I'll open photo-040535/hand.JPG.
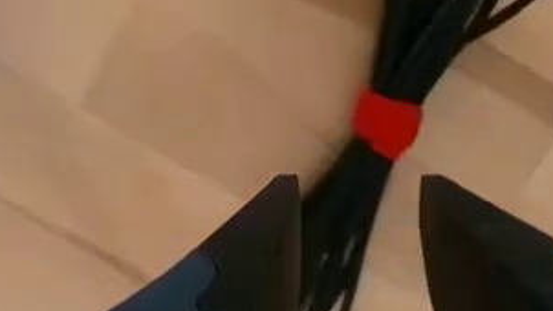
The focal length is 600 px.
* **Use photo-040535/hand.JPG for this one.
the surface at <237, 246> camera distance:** 7.7 centimeters
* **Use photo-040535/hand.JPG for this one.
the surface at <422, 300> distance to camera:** 22.5 centimeters
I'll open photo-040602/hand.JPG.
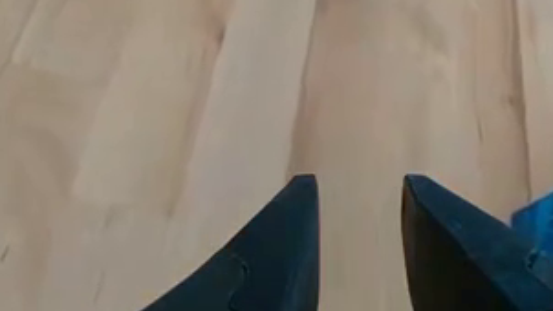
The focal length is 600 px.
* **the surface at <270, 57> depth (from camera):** 31.3 centimeters
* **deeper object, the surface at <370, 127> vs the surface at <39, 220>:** the surface at <370, 127>
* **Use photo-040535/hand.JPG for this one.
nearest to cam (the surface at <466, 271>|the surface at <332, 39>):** the surface at <466, 271>
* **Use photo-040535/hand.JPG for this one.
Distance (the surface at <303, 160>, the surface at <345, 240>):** 3.1 centimeters
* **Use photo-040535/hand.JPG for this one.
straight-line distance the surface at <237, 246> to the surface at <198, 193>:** 14.4 centimeters
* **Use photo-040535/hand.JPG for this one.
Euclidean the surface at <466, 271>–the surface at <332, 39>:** 12.5 centimeters
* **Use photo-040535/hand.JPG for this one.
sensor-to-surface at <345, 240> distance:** 20.4 centimeters
